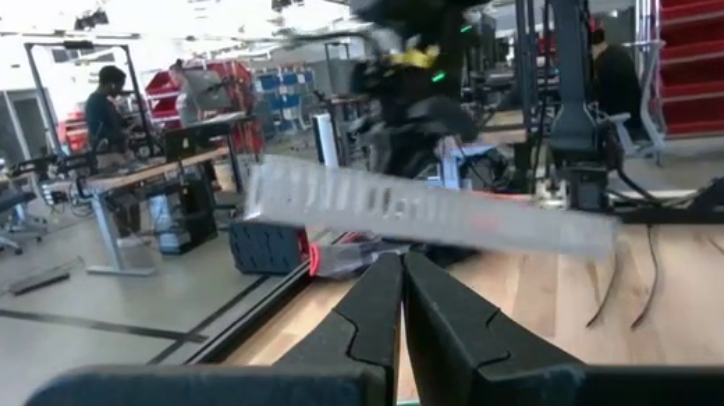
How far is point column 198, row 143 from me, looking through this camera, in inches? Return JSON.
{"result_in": 156.8}
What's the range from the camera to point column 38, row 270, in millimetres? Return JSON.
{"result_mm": 3860}
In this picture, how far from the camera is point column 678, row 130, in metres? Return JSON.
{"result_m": 3.145}
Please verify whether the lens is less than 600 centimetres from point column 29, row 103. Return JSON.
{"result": true}
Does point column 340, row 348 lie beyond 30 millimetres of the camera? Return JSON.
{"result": true}
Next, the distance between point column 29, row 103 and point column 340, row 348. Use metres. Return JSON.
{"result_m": 5.557}
